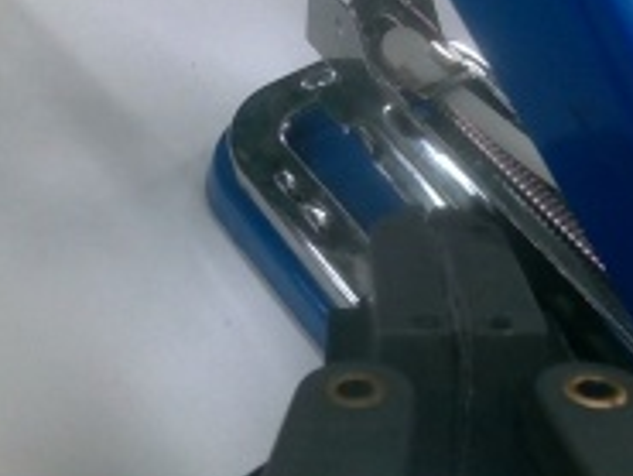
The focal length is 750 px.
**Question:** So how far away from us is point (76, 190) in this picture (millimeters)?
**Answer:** approx. 139 millimeters

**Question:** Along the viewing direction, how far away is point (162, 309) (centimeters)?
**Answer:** approx. 12.5 centimeters

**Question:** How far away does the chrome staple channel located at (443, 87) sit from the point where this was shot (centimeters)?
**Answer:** approx. 11.0 centimeters

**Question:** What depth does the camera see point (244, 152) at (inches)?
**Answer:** approx. 4.9 inches

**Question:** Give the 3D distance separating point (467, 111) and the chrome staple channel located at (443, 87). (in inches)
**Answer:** approx. 0.4 inches

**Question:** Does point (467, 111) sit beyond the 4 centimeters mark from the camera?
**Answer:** yes

